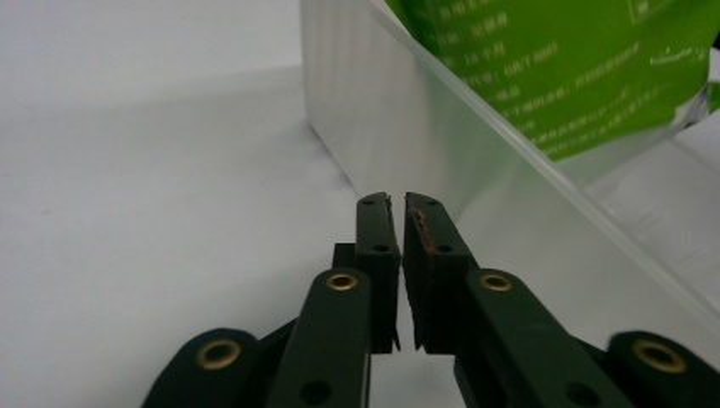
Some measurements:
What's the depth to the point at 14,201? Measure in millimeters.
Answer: 162 millimeters
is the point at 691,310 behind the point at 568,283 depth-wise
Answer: no
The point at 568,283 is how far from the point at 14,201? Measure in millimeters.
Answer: 217 millimeters
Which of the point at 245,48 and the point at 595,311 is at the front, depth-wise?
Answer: the point at 595,311
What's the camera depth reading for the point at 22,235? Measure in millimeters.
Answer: 152 millimeters
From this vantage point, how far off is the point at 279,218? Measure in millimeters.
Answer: 177 millimeters
